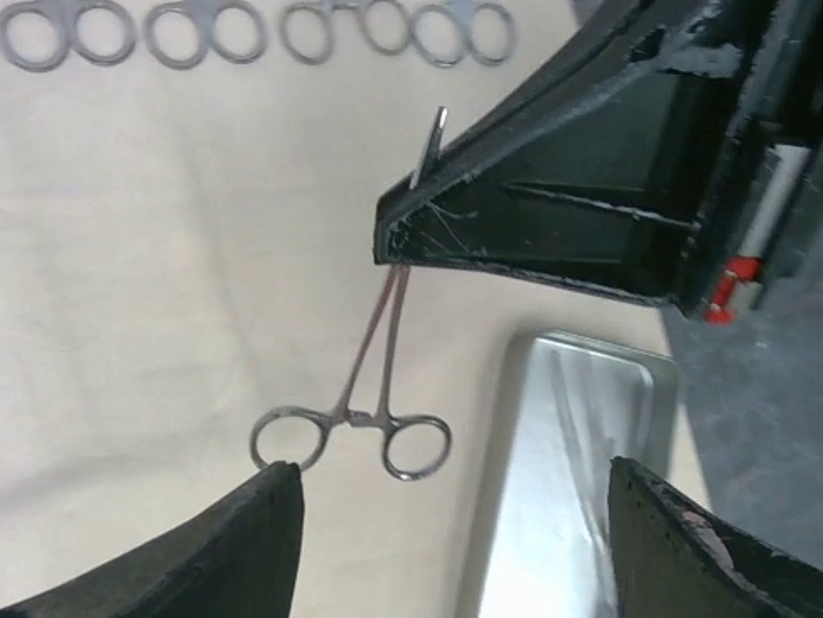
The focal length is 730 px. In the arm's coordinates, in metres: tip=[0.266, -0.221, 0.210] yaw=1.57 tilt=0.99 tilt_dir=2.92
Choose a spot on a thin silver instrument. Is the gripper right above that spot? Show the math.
Thin silver instrument: at (61, 14)
Going straight down, the gripper lands at: (322, 458)
Gap right in the image: about -0.112 m
Gap up in the image: about 0.189 m
Image right, in the arm's axes = (cos(yaw), sin(yaw)) = (cos(1.57), sin(1.57)) = (0.001, 1.000)
Image up, in the arm's axes = (-sin(yaw), cos(yaw)) = (-1.000, 0.001)
Move = gap right * image right + gap up * image up = -0.112 * (0.001, 1.000) + 0.189 * (-1.000, 0.001) = (-0.189, -0.112) m
Goal = tip + move = (0.266, -0.221) + (-0.189, -0.112) = (0.077, -0.333) m
Distance to move = sqrt((-0.189)^2 + (-0.112)^2) = 0.220 m
Lined up (within 0.02 m)? 0.220 >= 0.02, so no
